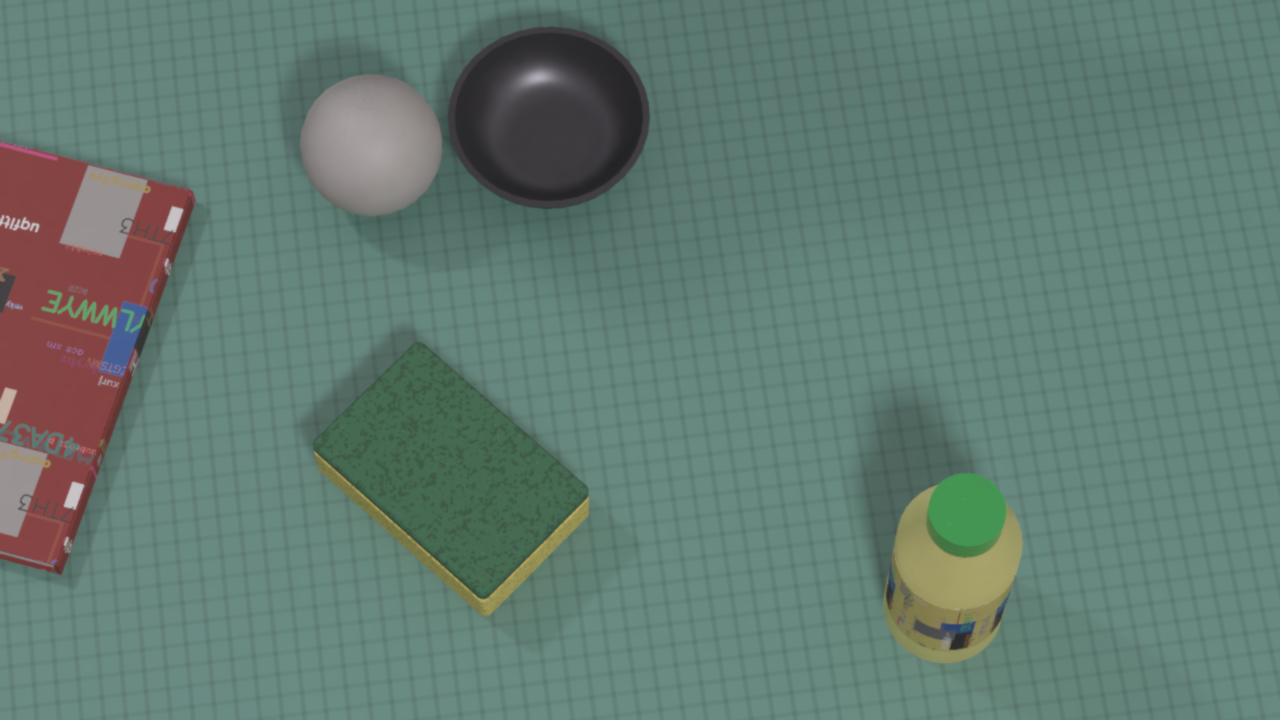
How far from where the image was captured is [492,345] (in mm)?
1523

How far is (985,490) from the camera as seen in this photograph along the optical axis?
4.514 ft

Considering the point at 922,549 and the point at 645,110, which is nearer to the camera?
the point at 922,549

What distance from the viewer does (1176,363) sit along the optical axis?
152.1cm

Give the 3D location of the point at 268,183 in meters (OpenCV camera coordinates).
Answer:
(-0.161, -0.077, 1.552)

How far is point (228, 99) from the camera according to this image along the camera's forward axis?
1.568 metres

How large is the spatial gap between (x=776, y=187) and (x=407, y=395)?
0.193 meters

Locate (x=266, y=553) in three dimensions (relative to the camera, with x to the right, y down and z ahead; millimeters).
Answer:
(-155, 80, 1486)

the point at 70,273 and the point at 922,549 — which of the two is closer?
the point at 922,549

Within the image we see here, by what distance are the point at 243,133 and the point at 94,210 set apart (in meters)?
0.075

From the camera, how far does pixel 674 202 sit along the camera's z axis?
5.082 feet

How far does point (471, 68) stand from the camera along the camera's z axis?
1.546 meters

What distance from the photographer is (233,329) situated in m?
1.525

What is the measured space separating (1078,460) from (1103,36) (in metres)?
0.202

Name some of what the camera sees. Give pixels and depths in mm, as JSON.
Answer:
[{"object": "bottle", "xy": [952, 569], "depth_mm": 1386}, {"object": "bowl", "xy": [548, 117], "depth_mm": 1560}]

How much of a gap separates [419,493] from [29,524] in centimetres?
16.3

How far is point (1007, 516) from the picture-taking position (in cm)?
139.7
